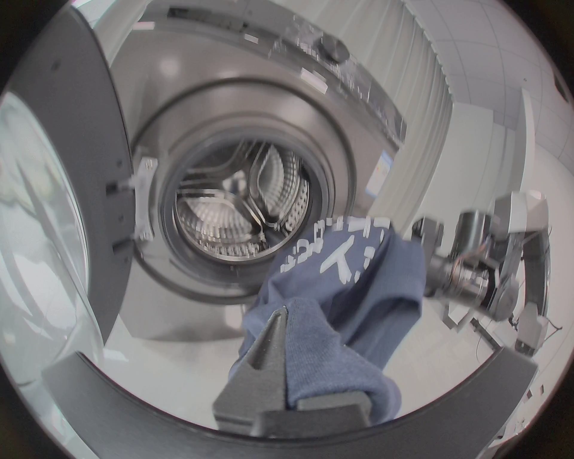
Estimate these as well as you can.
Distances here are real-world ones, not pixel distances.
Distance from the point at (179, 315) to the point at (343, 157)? about 51.0cm
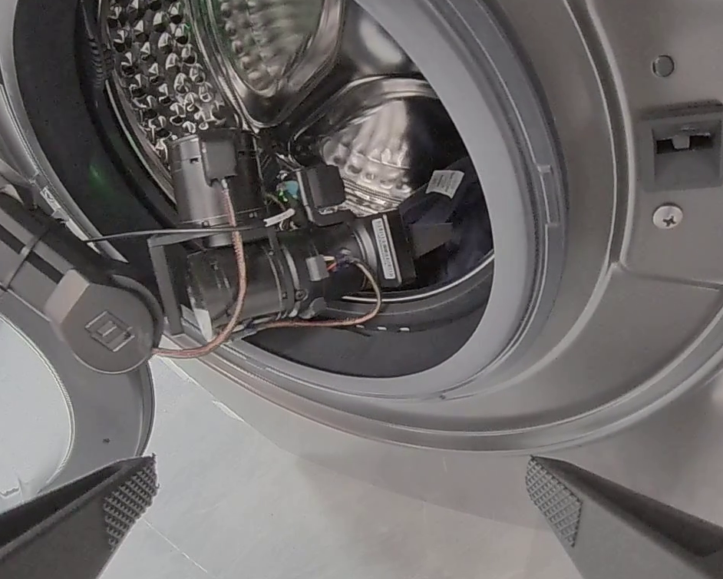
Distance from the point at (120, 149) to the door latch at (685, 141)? about 34.3cm
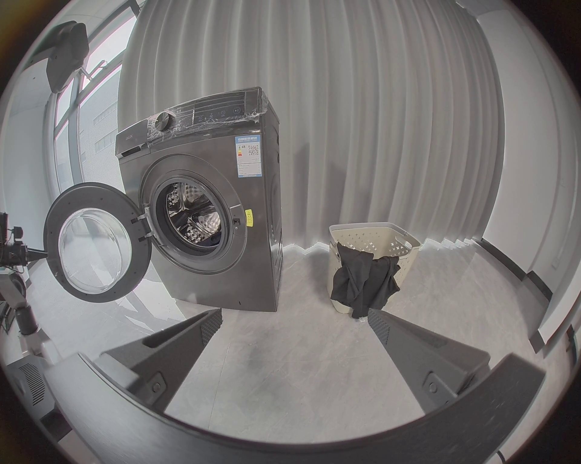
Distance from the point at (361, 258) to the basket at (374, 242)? about 38.0cm
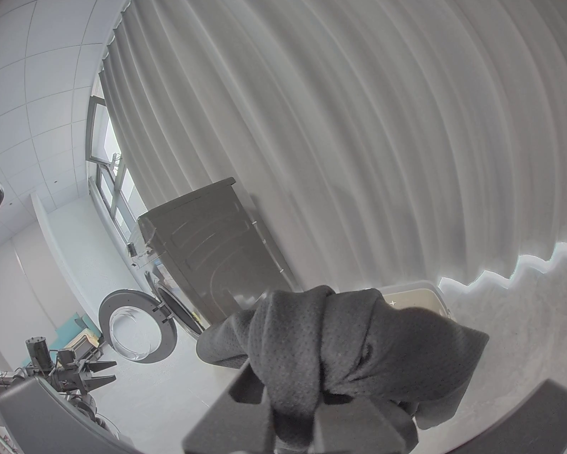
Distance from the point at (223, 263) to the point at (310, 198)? about 44.3cm
